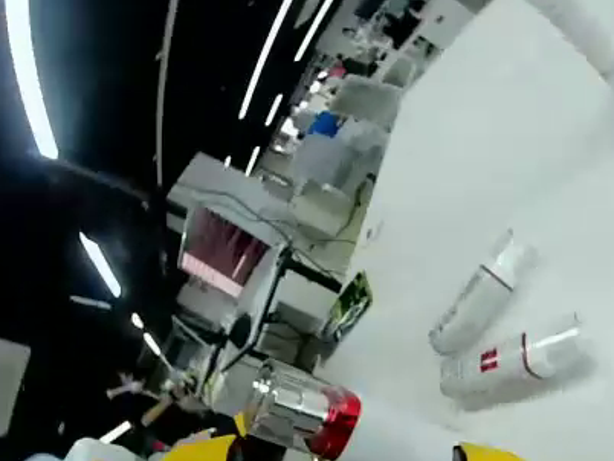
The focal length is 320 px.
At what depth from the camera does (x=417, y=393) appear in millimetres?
263

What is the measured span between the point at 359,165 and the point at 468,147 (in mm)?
2286

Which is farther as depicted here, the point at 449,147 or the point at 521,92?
the point at 449,147

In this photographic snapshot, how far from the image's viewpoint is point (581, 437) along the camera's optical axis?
0.337 feet

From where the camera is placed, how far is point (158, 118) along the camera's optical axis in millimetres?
3171

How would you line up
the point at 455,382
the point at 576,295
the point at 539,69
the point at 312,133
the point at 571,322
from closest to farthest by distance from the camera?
the point at 571,322 → the point at 576,295 → the point at 455,382 → the point at 539,69 → the point at 312,133

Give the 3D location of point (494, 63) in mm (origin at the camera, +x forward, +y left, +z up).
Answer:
(474, -328, 334)

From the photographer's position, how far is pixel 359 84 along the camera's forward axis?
5.681 ft

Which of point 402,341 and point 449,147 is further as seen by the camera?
point 449,147

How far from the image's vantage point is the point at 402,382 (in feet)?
0.971

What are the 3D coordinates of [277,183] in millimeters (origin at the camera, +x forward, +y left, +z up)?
(4056, 375, 593)

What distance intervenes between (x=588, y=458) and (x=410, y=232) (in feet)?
1.308

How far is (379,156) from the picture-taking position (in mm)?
2568

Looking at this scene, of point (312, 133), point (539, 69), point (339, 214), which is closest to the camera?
point (539, 69)

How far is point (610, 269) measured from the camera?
0.468ft

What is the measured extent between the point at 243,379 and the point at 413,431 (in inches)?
65.62

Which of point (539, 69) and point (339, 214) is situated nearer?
point (539, 69)

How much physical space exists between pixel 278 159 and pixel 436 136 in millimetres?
5622

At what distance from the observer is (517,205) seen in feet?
0.889

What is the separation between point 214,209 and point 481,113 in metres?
0.562

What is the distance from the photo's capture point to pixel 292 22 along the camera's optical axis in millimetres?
4709

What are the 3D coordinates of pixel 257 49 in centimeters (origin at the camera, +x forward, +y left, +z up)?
(438.3, 80.0, 281.3)

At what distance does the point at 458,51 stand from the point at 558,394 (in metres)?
0.893
